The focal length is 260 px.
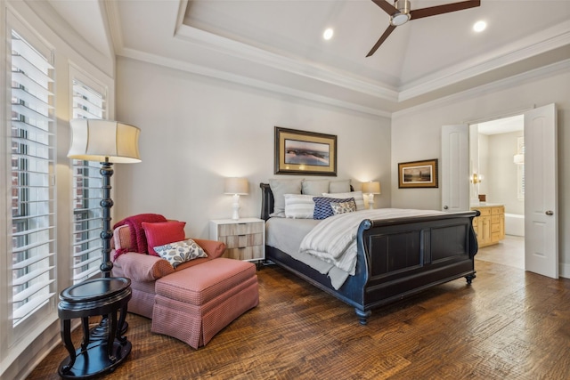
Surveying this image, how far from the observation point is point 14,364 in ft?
4.77

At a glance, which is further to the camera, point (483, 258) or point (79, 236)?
point (483, 258)

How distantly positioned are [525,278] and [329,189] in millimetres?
2876

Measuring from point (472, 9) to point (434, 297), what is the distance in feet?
12.0

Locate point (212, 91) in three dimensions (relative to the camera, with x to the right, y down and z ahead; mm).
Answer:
(-1060, -1443, 3766)

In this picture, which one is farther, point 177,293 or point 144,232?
point 144,232

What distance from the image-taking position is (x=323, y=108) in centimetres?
482

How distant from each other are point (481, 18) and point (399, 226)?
3188 mm

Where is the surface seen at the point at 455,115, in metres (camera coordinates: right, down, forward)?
(3.07, -1.35, 4.64)

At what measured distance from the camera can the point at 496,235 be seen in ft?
18.6

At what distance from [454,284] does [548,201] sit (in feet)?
5.83

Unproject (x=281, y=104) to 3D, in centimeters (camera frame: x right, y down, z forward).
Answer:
(-5, -144, 435)

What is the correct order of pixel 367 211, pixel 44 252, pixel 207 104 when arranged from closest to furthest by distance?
pixel 44 252
pixel 367 211
pixel 207 104

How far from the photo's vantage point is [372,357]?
1784 millimetres

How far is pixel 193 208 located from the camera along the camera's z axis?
142 inches

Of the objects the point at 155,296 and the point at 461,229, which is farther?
the point at 461,229

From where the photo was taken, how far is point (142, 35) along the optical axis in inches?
114

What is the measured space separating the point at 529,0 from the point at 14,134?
5.14 m

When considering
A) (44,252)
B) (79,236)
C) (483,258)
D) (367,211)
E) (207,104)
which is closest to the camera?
(44,252)

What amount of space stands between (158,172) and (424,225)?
3.23m

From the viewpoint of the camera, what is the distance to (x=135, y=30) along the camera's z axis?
2.81 metres

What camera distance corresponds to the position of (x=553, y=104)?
3389 millimetres

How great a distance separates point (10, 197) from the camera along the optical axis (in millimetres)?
1461
